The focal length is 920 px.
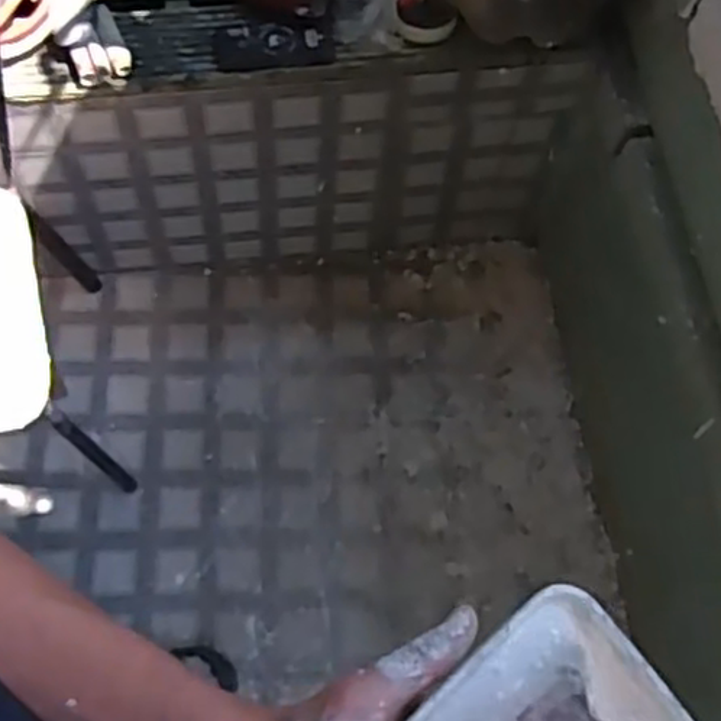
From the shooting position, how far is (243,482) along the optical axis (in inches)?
62.12

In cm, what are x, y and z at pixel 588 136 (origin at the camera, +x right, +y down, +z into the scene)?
(36.9, -36.5, 149.3)

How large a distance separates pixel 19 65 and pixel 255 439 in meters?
0.728

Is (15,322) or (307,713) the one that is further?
(15,322)

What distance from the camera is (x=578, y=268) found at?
1.707 metres

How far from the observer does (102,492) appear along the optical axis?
5.106 feet

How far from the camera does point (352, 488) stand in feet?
5.241

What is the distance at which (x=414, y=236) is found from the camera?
173.6 cm

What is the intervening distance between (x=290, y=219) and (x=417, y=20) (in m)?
0.441

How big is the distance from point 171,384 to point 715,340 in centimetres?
91.1

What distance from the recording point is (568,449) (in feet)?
5.373

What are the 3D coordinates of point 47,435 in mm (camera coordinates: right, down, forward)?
(-543, 127, 1588)

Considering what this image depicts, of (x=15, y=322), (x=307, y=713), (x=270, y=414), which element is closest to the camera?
(x=307, y=713)

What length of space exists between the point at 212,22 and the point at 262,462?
2.396 ft

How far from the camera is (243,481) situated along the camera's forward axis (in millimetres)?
1580

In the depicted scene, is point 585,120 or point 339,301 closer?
point 585,120

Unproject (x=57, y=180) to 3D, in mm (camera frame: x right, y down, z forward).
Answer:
(-471, -280, 1386)

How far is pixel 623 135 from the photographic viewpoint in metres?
1.284

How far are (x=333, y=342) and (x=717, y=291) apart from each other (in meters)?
0.703

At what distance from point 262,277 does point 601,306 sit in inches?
24.01

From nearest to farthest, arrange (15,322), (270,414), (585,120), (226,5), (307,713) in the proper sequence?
(307,713) → (15,322) → (226,5) → (585,120) → (270,414)

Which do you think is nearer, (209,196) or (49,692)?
(49,692)

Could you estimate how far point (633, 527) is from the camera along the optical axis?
1.255 meters
